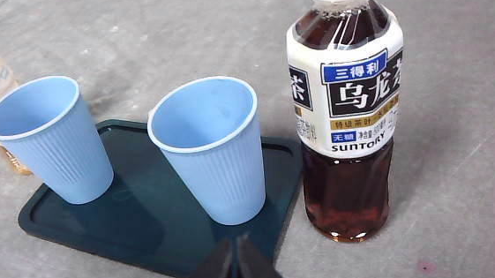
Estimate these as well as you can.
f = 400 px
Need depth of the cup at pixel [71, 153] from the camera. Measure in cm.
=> around 34.8 centimeters
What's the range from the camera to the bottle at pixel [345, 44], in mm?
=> around 197 millimeters
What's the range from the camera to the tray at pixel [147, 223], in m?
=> around 0.364 meters
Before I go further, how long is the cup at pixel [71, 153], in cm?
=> around 11.9 centimeters
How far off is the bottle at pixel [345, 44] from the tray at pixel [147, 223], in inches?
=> around 9.6 inches
